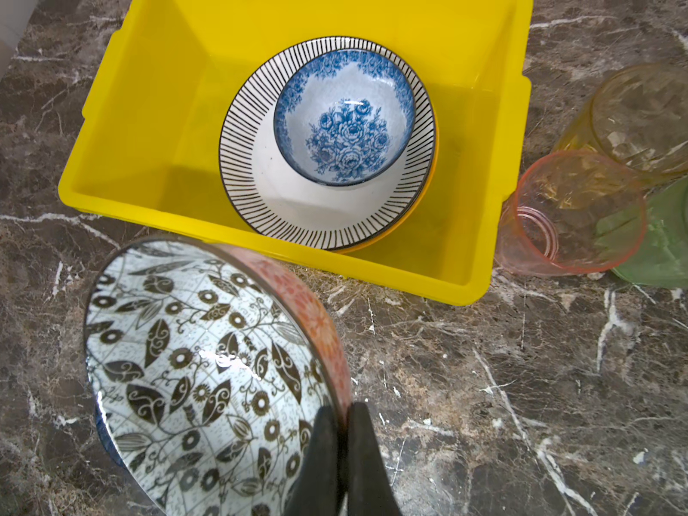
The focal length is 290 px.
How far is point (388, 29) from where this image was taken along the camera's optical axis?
0.897 ft

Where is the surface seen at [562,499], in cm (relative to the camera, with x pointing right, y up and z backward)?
(18.6, -19.2, -24.9)

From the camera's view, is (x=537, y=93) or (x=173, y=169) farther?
(x=173, y=169)

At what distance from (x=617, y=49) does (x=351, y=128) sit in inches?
11.93

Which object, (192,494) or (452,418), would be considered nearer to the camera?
(192,494)

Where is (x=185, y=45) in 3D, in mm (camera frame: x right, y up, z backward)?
(-184, 232, -333)

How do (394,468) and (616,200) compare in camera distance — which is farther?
(394,468)

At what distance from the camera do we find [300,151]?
0.867ft

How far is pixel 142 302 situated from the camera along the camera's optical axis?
126 mm

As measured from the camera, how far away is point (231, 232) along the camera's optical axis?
224 millimetres

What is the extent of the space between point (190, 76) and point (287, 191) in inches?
7.99

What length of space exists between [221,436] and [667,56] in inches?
20.27

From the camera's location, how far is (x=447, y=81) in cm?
31.0

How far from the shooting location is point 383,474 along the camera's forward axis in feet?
0.22

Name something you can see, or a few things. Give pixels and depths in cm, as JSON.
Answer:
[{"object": "striped-rim plate", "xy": [288, 201], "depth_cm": 28.9}, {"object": "black-white bowl", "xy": [198, 357], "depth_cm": 15.1}, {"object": "yellow plastic bin", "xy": [144, 134], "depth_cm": 30.8}, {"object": "blue-floral bowl", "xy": [344, 121], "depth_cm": 28.3}]

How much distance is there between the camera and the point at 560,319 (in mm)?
273

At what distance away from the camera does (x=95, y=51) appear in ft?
1.34

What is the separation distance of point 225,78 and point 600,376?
0.50m
